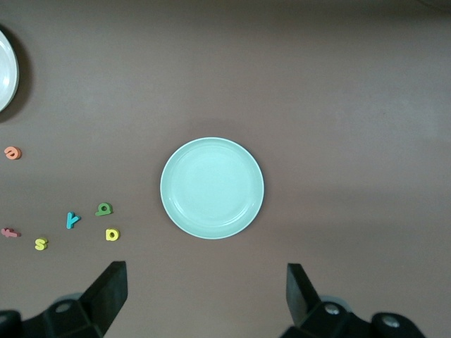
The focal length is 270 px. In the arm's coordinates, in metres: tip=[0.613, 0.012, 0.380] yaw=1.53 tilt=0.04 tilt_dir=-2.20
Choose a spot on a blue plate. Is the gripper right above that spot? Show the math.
Blue plate: pixel (212, 188)
Where the gripper would land: (225, 182)
Offset right in the picture ≈ -0.025 m
Offset up in the picture ≈ -0.013 m
Picture right, in the arm's axes = (cos(yaw), sin(yaw)) = (cos(1.53), sin(1.53)) = (0.041, 0.999)
Picture up, in the arm's axes = (-sin(yaw), cos(yaw)) = (-0.999, 0.041)
Move = offset right × picture right + offset up × picture up = -0.025 × (0.041, 0.999) + (-0.013) × (-0.999, 0.041) = (0.012, -0.026) m
Target = tip + move = (0.613, 0.012) + (0.012, -0.026) = (0.625, -0.014) m
Length of the move = √(0.012² + (-0.026)²) = 0.029 m
Lined up (within 0.02 m)? 0.029 ≥ 0.02, so no
